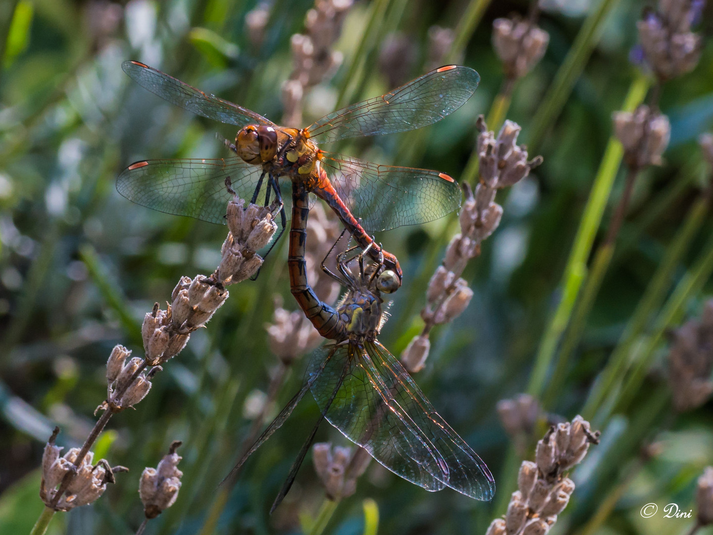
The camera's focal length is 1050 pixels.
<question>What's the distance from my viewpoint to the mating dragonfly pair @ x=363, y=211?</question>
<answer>About 17.3 cm from the camera.</answer>
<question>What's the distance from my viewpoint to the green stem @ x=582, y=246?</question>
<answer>About 17.2 cm from the camera.</answer>
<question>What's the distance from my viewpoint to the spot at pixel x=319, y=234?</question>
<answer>About 16.3 cm from the camera.</answer>
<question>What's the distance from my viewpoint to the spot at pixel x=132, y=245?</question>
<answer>About 22.4 cm from the camera.</answer>
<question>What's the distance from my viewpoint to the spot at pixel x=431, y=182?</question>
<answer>About 16.9 cm from the camera.</answer>
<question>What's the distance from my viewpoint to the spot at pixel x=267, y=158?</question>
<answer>About 16.3 cm from the camera.</answer>
